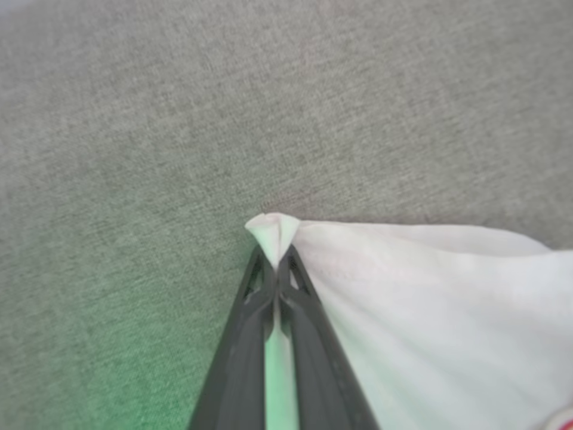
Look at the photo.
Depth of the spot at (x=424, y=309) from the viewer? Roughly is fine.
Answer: 4 inches from the camera.
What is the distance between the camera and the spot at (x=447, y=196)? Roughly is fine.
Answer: 4 inches.
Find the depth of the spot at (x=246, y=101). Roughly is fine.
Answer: It's roughly 4 inches from the lens.
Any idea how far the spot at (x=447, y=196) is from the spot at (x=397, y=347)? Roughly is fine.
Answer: About 2 inches apart.
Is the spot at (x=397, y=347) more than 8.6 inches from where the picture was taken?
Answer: No.
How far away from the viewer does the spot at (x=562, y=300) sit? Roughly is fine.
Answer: I'd estimate 4 inches.
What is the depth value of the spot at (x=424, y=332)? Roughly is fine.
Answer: The depth is 4 inches.
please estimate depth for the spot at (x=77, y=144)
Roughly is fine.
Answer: Depth: 4 inches.
